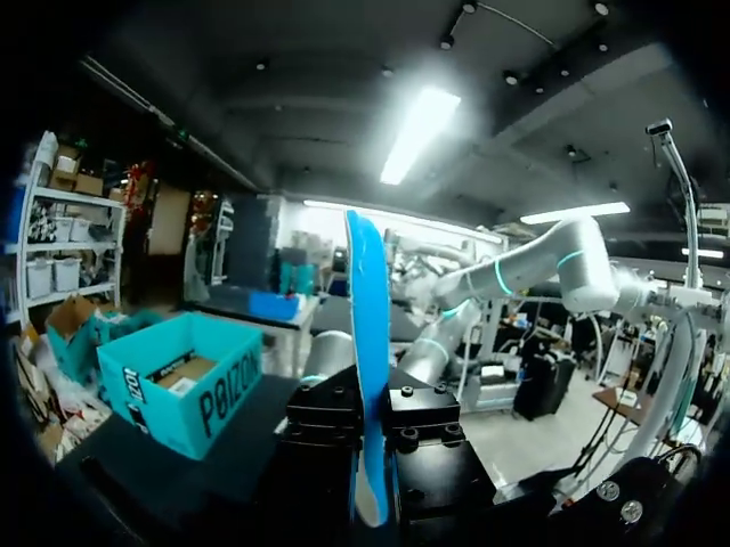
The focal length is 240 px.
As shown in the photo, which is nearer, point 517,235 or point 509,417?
point 509,417

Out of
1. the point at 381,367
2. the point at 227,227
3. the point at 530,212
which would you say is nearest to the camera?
the point at 381,367

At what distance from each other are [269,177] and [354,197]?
183.3cm

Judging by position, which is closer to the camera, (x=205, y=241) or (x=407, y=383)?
(x=407, y=383)

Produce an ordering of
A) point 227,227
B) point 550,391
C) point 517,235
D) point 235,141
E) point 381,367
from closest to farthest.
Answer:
point 381,367, point 550,391, point 235,141, point 227,227, point 517,235

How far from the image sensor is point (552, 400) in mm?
1572

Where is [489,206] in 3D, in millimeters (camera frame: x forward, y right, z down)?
(4616, 2552, -1594)

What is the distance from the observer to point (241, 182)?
4034mm

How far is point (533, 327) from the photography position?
189.2cm

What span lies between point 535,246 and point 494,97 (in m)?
2.32

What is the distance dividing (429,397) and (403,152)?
2.41 meters

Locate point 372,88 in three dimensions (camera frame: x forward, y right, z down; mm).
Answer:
(1945, 4, -2023)

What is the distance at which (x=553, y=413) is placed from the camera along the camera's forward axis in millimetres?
1641

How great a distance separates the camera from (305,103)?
88.67 inches

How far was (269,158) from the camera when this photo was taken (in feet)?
13.37

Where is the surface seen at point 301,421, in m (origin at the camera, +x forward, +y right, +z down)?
(0.075, -0.026, 0.052)

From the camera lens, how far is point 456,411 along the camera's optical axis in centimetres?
7.5

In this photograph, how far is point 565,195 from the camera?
293.0 cm

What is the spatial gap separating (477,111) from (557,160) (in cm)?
156.9

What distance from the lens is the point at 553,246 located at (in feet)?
1.20

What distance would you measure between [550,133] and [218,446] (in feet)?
11.91

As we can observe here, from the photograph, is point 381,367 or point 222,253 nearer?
point 381,367

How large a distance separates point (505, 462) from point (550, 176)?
11.607 ft
